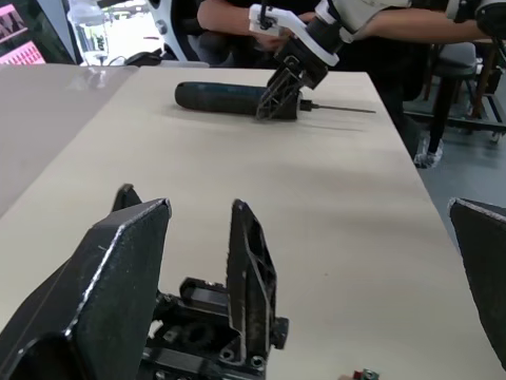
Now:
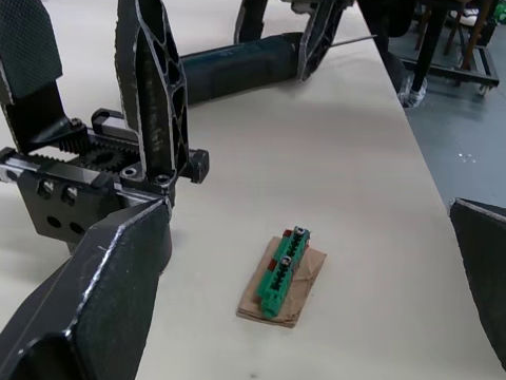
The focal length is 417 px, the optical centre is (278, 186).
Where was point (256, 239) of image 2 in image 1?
[326, 379]
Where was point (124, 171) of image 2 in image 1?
[222, 353]
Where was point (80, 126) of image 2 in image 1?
[173, 301]
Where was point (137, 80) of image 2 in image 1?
[245, 297]
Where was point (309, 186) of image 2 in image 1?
[365, 313]
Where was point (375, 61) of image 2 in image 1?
[404, 159]
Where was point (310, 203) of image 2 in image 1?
[369, 333]
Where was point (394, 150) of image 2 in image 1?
[438, 263]
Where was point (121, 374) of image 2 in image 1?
on the gripper
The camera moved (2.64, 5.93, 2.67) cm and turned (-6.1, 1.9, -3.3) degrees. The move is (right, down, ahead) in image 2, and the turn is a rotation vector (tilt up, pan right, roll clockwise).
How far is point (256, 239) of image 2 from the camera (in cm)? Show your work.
In image 1: (326, 379)
Lens distortion: small
With the camera's turn undone = (326, 379) rotated by (6.1, -1.9, 3.3) degrees = (301, 329)
Disparity in y = 329 - 239 = 90 px
Pixels from centre = 329 - 186 = 143 px
Depth = (focal length · move down - pixels from centre · move ahead) / disparity = (417 · 5.93 - 143 · 2.67) / 90 = (2472.81 - 381.81) / 90 = 2091 / 90 = 23.2 cm
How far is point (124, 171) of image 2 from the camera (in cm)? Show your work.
In image 1: (222, 353)
Lens distortion: small
With the camera's turn undone = (222, 353) rotated by (6.1, -1.9, 3.3) degrees = (202, 300)
Disparity in y = 300 - 171 = 129 px
Pixels from centre = 300 - 186 = 114 px
Depth = (focal length · move down - pixels from centre · move ahead) / disparity = (417 · 5.93 - 114 · 2.67) / 129 = (2472.81 - 304.38) / 129 = 2168.43 / 129 = 16.8 cm
